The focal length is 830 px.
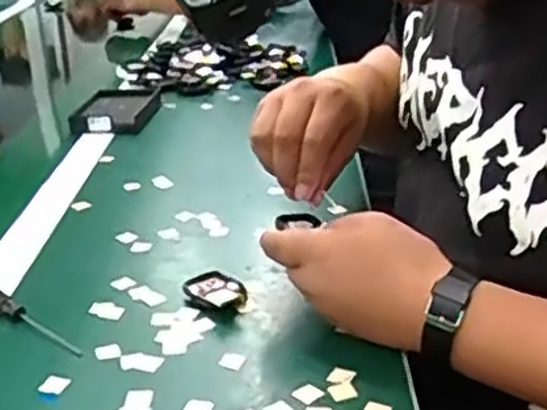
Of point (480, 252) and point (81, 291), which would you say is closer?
point (480, 252)

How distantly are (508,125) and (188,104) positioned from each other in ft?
2.361

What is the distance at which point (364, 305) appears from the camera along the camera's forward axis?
0.547 meters

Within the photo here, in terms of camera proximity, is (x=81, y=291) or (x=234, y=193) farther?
(x=234, y=193)

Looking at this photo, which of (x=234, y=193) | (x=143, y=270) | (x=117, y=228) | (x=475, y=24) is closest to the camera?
(x=475, y=24)

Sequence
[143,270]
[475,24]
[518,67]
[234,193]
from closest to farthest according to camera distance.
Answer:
[518,67]
[475,24]
[143,270]
[234,193]

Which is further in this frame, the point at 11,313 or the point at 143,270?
the point at 143,270

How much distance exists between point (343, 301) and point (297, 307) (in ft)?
0.273

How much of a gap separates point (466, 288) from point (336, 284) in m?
0.086

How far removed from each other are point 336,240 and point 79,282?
0.774ft

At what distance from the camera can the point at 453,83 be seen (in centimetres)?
62.0

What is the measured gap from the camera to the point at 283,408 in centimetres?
50.6

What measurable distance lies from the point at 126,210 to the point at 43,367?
0.281 meters

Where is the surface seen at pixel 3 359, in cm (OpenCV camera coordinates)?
(-18.3, 10.5, 56.3)

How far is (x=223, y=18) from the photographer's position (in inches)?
17.93

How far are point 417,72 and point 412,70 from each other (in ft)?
0.047

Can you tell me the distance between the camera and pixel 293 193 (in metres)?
0.646

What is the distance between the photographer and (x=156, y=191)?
86.2cm

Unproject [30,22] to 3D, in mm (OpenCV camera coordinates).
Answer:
(-662, -497, 2288)

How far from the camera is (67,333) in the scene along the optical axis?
598 millimetres

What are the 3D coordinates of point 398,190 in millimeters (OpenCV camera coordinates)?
(113, -13, 745)

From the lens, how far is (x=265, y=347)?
0.580m

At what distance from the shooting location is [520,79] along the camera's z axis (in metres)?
0.547
